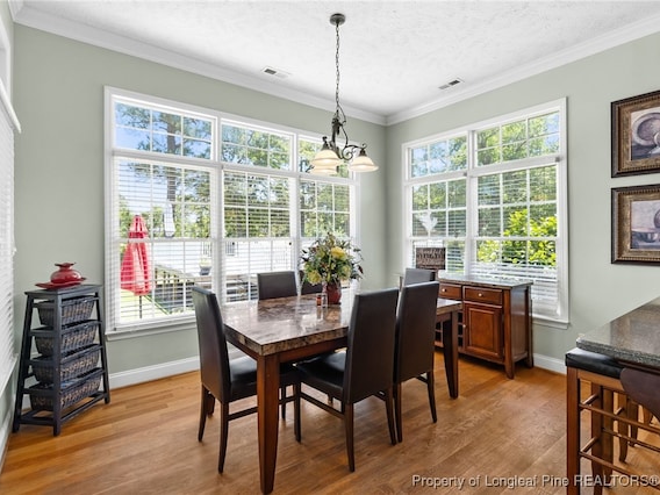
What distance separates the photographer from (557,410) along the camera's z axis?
281 centimetres

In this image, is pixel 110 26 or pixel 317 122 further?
pixel 317 122

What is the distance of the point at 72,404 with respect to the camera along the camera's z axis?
8.84 feet

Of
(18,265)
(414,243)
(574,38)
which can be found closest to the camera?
(18,265)

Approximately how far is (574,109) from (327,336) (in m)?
3.31

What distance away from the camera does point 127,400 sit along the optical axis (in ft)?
9.86

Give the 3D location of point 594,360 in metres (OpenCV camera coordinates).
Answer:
(1.21, 0.52, 1.67)

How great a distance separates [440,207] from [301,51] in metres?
2.56

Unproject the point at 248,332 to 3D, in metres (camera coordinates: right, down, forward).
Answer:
(-0.47, 0.49, 2.08)

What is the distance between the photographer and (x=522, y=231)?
394 centimetres

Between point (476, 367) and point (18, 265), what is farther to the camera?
point (476, 367)

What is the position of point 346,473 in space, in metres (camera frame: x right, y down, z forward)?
(0.10, 1.30, 2.08)

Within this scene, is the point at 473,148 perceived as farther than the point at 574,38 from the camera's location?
Yes

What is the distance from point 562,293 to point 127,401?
413 centimetres

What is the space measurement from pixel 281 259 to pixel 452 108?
286cm

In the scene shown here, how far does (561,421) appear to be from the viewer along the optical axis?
264 centimetres

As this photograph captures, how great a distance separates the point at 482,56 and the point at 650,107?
1.47 metres

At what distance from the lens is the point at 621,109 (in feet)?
10.5

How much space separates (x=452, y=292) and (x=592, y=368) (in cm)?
234

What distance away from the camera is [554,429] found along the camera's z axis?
2.54 m

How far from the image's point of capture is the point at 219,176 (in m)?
3.84

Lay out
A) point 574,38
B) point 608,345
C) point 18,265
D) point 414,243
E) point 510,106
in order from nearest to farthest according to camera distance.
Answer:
point 608,345, point 18,265, point 574,38, point 510,106, point 414,243

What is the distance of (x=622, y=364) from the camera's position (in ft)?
5.26
